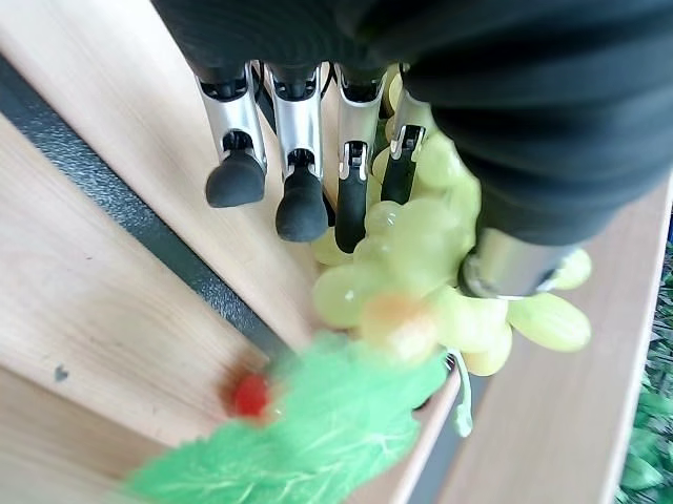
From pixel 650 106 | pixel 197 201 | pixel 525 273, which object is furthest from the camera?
pixel 197 201

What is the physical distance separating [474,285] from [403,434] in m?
0.059

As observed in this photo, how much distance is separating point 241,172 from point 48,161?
0.056 meters

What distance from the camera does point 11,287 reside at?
0.096 metres

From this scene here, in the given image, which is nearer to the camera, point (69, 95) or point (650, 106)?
point (650, 106)

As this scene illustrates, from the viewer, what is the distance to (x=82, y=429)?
0.371 ft

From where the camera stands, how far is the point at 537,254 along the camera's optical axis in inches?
2.79

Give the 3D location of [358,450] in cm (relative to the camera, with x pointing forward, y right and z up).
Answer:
(10.7, 0.5, -5.9)

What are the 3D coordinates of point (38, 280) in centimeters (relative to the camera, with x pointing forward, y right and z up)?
(10.1, -9.4, -0.3)

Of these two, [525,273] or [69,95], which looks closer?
[525,273]

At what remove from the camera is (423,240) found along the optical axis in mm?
97

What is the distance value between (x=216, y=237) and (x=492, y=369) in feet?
0.386

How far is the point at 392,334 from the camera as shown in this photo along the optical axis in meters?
0.098

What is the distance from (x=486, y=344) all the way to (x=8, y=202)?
146 millimetres

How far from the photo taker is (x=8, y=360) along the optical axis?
0.097 m

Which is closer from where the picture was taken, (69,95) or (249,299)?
(69,95)

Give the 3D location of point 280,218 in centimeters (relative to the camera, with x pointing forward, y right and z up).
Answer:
(11.4, -2.2, 1.8)

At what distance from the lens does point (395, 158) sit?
13.6 cm

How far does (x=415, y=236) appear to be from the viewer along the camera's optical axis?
99 millimetres

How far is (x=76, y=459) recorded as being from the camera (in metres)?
0.113

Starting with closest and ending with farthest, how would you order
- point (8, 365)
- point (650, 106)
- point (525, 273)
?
point (650, 106) → point (525, 273) → point (8, 365)

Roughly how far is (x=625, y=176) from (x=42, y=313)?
148 mm

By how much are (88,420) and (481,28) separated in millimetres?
153
